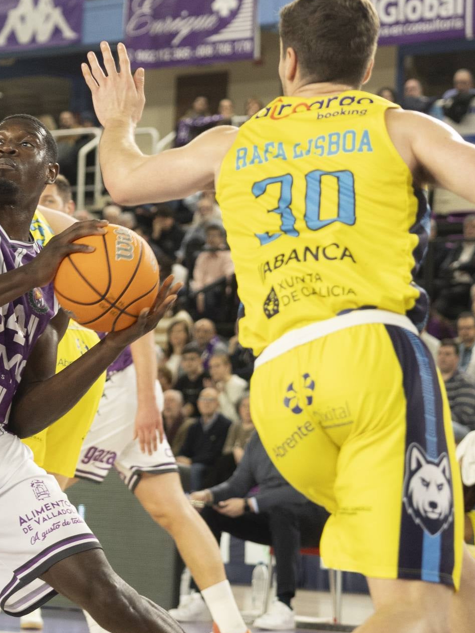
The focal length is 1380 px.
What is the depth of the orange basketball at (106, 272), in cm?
376.6
